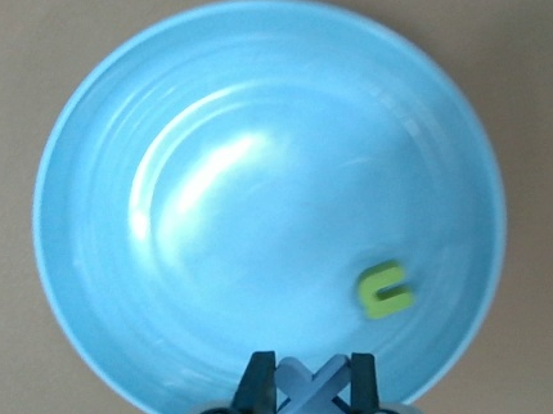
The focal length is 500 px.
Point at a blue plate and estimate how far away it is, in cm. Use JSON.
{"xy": [265, 148], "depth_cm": 22.5}
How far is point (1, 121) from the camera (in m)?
0.220
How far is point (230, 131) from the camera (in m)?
0.222
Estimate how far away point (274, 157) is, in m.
0.227
